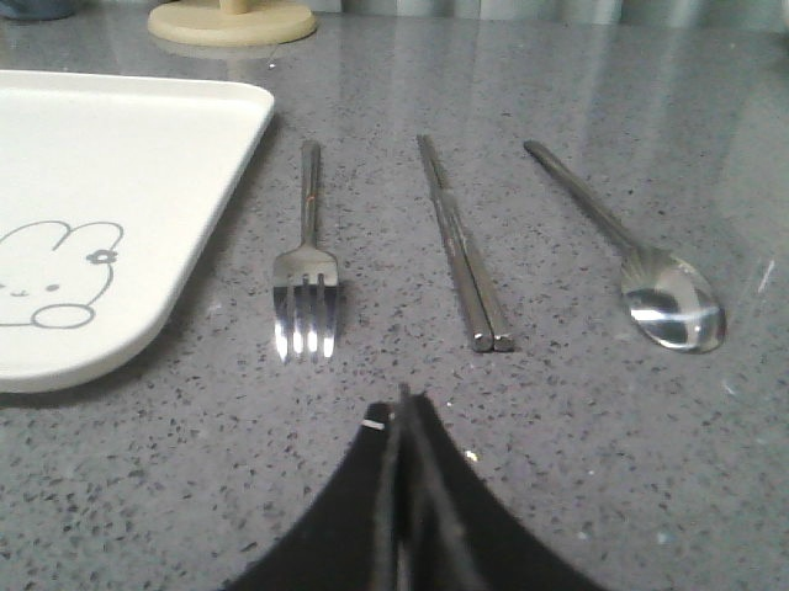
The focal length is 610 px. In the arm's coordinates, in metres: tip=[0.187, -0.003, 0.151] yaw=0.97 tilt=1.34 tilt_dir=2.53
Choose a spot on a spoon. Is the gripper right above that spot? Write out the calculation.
Spoon: at (642, 265)
Where the gripper would land: (406, 582)
Error right in the image ≈ 0.103 m
Error up in the image ≈ 0.137 m
Image right, in the arm's axes = (cos(yaw), sin(yaw)) = (cos(0.97), sin(0.97)) = (0.565, 0.825)
Image up, in the arm's axes = (-sin(yaw), cos(yaw)) = (-0.825, 0.565)
Move = error right * image right + error up * image up = 0.103 * (0.565, 0.825) + 0.137 * (-0.825, 0.565) = (-0.055, 0.162) m
New position = tip + move = (0.187, -0.003) + (-0.055, 0.162) = (0.132, 0.159) m
Length of the move = sqrt((-0.055)^2 + 0.162^2) = 0.171 m
Lined up (within 0.02 m)? 0.171 >= 0.02, so no
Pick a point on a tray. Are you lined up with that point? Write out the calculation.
Tray: at (110, 208)
Where the gripper would land: (406, 582)
Error right in the image ≈ -0.130 m
Error up in the image ≈ 0.170 m
Image right, in the arm's axes = (cos(yaw), sin(yaw)) = (cos(0.97), sin(0.97)) = (0.565, 0.825)
Image up, in the arm's axes = (-sin(yaw), cos(yaw)) = (-0.825, 0.565)
Move = error right * image right + error up * image up = -0.130 * (0.565, 0.825) + 0.170 * (-0.825, 0.565) = (-0.214, -0.011) m
New position = tip + move = (0.187, -0.003) + (-0.214, -0.011) = (-0.027, -0.014) m
Length of the move = sqrt((-0.214)^2 + (-0.011)^2) = 0.214 m
Lined up (within 0.02 m)? 0.214 >= 0.02, so no
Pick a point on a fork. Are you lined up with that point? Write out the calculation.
Fork: at (307, 265)
Where the gripper would land: (406, 582)
Error right in the image ≈ -0.034 m
Error up in the image ≈ 0.113 m
Image right, in the arm's axes = (cos(yaw), sin(yaw)) = (cos(0.97), sin(0.97)) = (0.565, 0.825)
Image up, in the arm's axes = (-sin(yaw), cos(yaw)) = (-0.825, 0.565)
Move = error right * image right + error up * image up = -0.034 * (0.565, 0.825) + 0.113 * (-0.825, 0.565) = (-0.112, 0.036) m
New position = tip + move = (0.187, -0.003) + (-0.112, 0.036) = (0.075, 0.033) m
Length of the move = sqrt((-0.112)^2 + 0.036^2) = 0.118 m
Lined up (within 0.02 m)? 0.118 >= 0.02, so no
